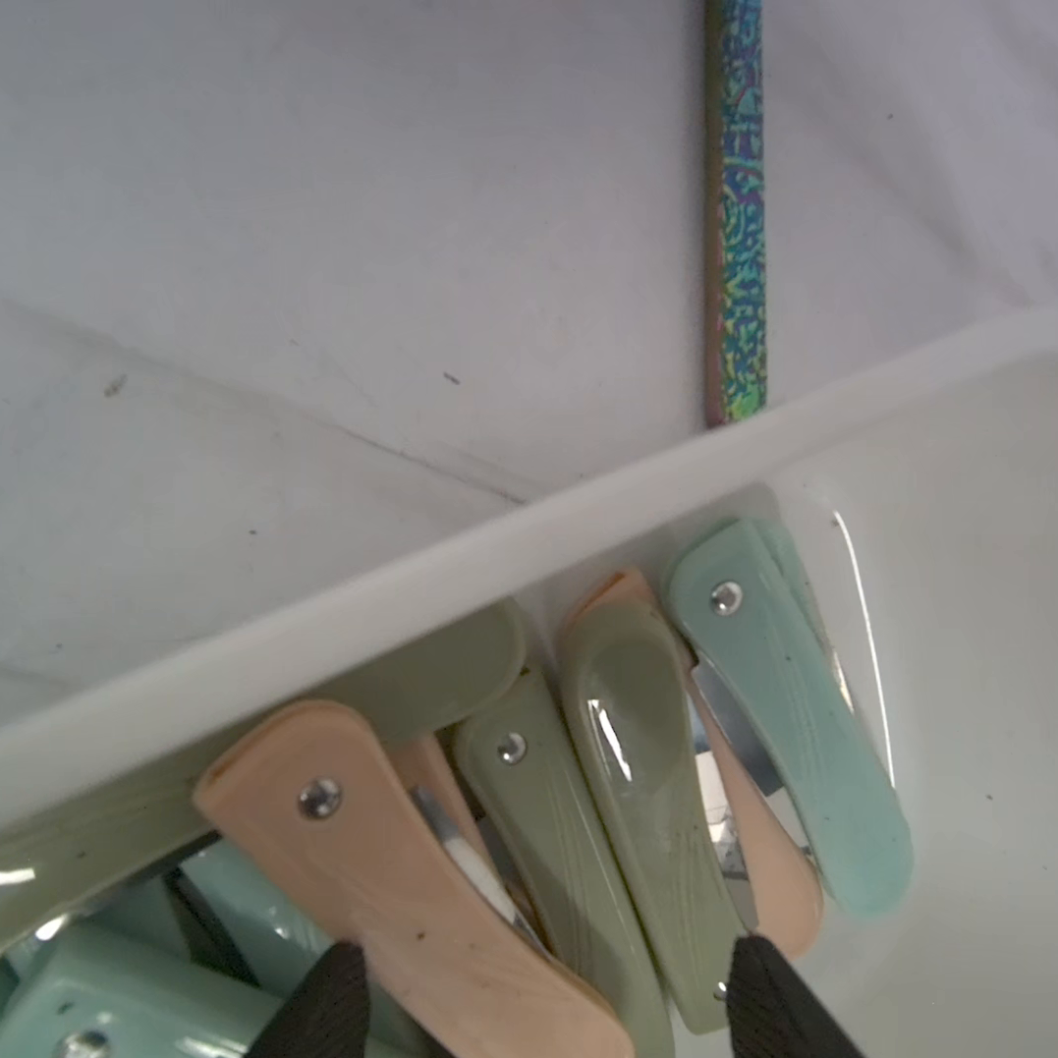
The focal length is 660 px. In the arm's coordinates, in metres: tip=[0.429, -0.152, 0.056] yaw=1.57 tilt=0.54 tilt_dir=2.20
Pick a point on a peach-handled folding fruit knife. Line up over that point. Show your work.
Peach-handled folding fruit knife: pixel (416, 890)
Where the gripper would land: (492, 921)
Offset right in the image: about -0.012 m
Offset up in the image: about 0.008 m
Image right, in the arm's axes = (cos(yaw), sin(yaw)) = (cos(1.57), sin(1.57)) = (0.001, 1.000)
Image up, in the arm's axes = (-sin(yaw), cos(yaw)) = (-1.000, 0.001)
Move = offset right * image right + offset up * image up = -0.012 * (0.001, 1.000) + 0.008 * (-1.000, 0.001) = (-0.008, -0.012) m
Goal = tip + move = (0.429, -0.152) + (-0.008, -0.012) = (0.421, -0.164) m
Distance to move = sqrt((-0.008)^2 + (-0.012)^2) = 0.014 m
Lined up already (within 0.02 m)? 0.014 < 0.02, so yes
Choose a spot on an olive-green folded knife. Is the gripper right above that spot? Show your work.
Olive-green folded knife: pixel (630, 776)
Where the gripper would land: (492, 921)
Offset right in the image: about 0.032 m
Offset up in the image: about 0.013 m
Image right, in the arm's axes = (cos(yaw), sin(yaw)) = (cos(1.57), sin(1.57)) = (0.001, 1.000)
Image up, in the arm's axes = (-sin(yaw), cos(yaw)) = (-1.000, 0.001)
Move = offset right * image right + offset up * image up = 0.032 * (0.001, 1.000) + 0.013 * (-1.000, 0.001) = (-0.013, 0.032) m
Goal = tip + move = (0.429, -0.152) + (-0.013, 0.032) = (0.416, -0.120) m
Distance to move = sqrt((-0.013)^2 + 0.032^2) = 0.035 m
Lined up (within 0.02 m)? 0.035 >= 0.02, so no
